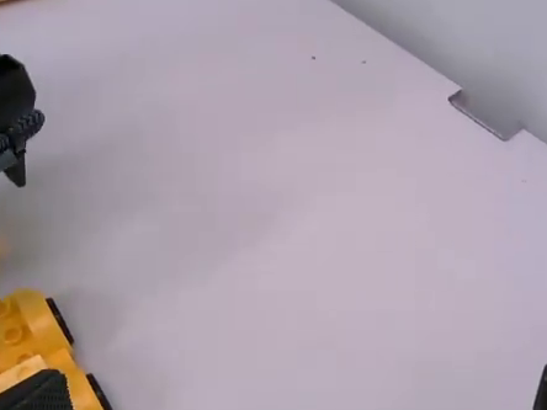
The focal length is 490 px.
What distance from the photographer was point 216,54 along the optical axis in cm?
43.2

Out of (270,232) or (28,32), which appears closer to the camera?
(270,232)

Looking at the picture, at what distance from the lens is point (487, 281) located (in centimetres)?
30.9

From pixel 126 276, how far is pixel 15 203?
0.09 m

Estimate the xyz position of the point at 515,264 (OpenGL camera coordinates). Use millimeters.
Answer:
(166, -41, -321)

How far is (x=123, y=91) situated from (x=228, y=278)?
7.38 inches

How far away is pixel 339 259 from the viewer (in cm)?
30.8

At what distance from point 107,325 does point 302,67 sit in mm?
280

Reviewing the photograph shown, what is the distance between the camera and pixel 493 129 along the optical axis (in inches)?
16.21

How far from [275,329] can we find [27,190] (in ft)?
0.60

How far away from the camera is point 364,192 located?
13.67 inches

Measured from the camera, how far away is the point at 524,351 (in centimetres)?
27.9

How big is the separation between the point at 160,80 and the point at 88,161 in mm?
102

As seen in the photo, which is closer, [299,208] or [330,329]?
[330,329]

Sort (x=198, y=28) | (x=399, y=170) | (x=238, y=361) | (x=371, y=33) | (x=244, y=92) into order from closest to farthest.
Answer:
(x=238, y=361) → (x=399, y=170) → (x=244, y=92) → (x=198, y=28) → (x=371, y=33)

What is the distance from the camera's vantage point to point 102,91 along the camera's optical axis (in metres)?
0.39

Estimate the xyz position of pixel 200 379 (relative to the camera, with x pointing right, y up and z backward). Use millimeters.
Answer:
(-38, -91, -252)

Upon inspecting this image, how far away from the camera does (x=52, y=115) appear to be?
363 millimetres

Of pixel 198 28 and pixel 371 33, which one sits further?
pixel 371 33

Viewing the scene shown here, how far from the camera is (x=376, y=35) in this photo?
0.49m

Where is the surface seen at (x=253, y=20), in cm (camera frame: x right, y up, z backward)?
(-1.9, 17.9, -47.5)

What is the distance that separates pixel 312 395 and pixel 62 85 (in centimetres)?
29.9

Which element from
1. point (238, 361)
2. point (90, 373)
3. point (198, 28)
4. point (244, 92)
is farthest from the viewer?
point (198, 28)
